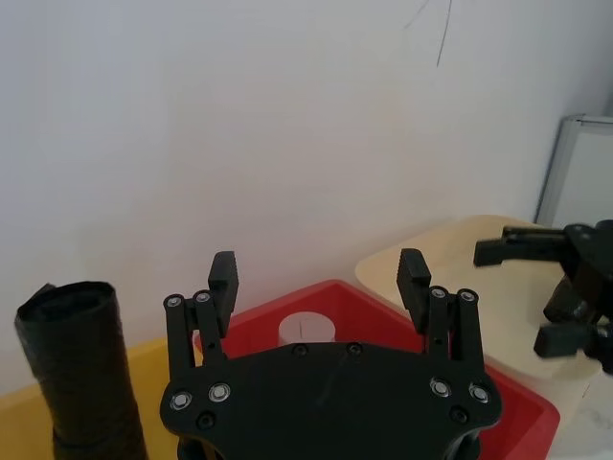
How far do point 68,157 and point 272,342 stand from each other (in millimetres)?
258

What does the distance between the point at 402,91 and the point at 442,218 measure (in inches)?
9.70

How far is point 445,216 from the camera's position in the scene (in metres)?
0.639

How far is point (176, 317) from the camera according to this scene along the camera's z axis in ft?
0.480

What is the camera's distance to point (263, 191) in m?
0.400

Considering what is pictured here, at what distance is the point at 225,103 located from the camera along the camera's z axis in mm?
344

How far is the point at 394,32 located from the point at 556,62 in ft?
1.499

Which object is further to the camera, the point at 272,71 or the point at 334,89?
the point at 334,89

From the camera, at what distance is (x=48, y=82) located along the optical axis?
25.6cm

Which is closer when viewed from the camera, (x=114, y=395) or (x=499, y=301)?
(x=114, y=395)

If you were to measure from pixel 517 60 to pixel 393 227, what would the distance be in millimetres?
351

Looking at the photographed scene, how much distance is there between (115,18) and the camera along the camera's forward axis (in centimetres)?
27.0

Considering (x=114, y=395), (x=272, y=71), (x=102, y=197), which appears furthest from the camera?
(x=272, y=71)

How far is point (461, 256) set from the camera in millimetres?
638

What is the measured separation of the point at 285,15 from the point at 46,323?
12.47 inches

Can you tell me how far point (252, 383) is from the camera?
0.363ft

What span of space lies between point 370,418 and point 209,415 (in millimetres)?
44

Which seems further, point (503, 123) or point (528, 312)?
point (503, 123)

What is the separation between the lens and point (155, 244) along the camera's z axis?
0.338m

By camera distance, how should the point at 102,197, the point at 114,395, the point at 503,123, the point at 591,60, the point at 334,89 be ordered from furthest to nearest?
1. the point at 591,60
2. the point at 503,123
3. the point at 334,89
4. the point at 102,197
5. the point at 114,395

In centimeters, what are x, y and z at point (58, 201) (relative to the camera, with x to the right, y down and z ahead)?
(-18.4, -2.2, 27.9)

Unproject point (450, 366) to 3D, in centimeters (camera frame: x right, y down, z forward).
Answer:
(4.4, 4.1, 11.5)

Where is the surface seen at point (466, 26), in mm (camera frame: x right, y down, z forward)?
(219, -278, 506)
